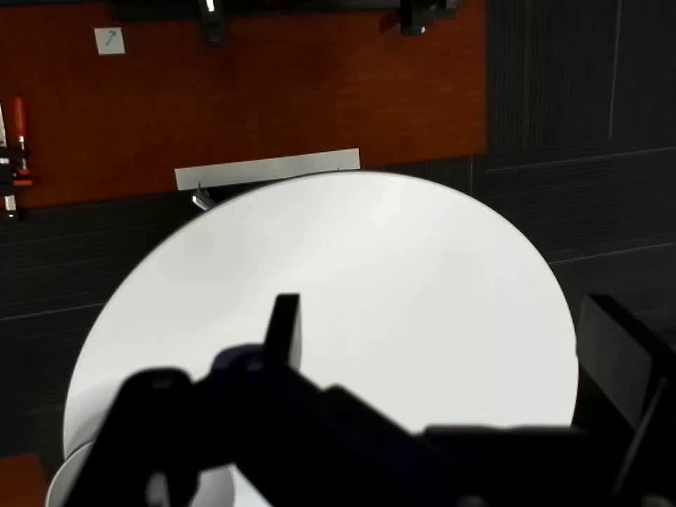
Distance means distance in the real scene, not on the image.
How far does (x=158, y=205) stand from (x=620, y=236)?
1208mm

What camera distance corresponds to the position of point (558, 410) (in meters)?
0.677

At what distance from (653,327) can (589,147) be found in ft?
2.019

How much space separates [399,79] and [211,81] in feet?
1.350

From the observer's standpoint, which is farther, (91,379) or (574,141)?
(574,141)

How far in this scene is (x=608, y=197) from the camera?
4.512 ft

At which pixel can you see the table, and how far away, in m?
(394, 247), 0.549 m

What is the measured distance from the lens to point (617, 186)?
4.501 ft

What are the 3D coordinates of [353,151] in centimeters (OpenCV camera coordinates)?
(3.7, -23.6, 118.8)

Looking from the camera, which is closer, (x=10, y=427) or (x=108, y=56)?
(x=108, y=56)

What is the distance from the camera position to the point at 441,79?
1.184m

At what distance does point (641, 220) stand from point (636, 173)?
135mm

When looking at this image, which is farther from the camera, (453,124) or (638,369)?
(453,124)

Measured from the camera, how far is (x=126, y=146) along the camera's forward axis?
1084mm

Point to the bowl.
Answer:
[215, 489]

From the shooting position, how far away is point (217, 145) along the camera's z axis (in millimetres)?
1122

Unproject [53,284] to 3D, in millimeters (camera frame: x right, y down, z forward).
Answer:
(-629, 68, 1147)

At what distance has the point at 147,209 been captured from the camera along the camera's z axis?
1.140 m

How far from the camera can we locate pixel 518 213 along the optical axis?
1.331 meters
